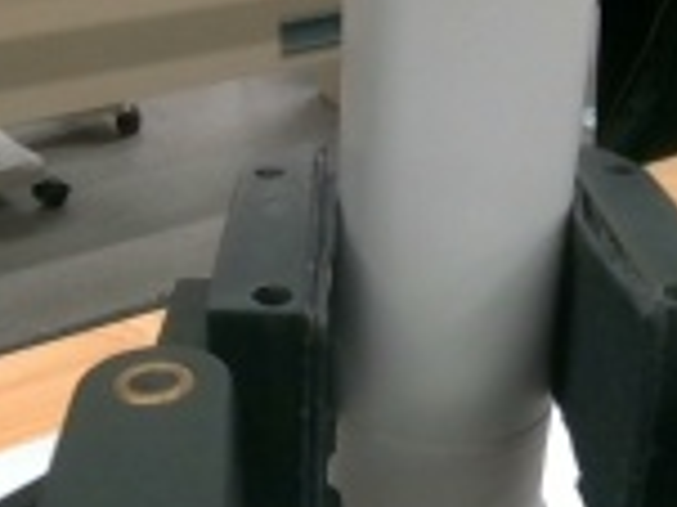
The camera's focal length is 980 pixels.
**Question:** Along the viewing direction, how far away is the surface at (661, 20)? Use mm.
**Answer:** Approximately 1492 millimeters.

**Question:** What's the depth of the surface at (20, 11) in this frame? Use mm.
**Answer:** Approximately 1358 millimeters.

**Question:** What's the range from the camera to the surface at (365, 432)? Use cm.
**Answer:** Approximately 9.9 centimeters.

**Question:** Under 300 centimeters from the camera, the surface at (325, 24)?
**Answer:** Yep.

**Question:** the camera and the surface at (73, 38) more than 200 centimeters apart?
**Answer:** Nope.

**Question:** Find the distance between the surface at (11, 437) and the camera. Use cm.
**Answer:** Approximately 46.3 centimeters.

